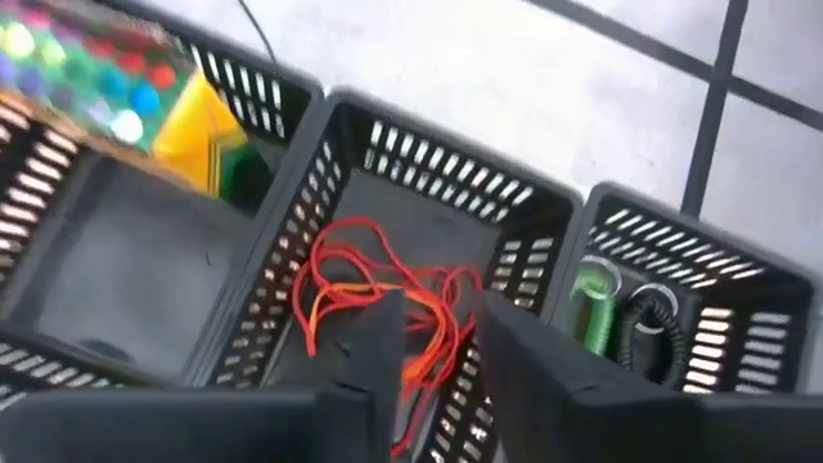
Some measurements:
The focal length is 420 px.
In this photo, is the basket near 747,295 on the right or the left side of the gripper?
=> right
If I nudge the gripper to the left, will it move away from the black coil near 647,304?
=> Yep
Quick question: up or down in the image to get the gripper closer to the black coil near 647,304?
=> down
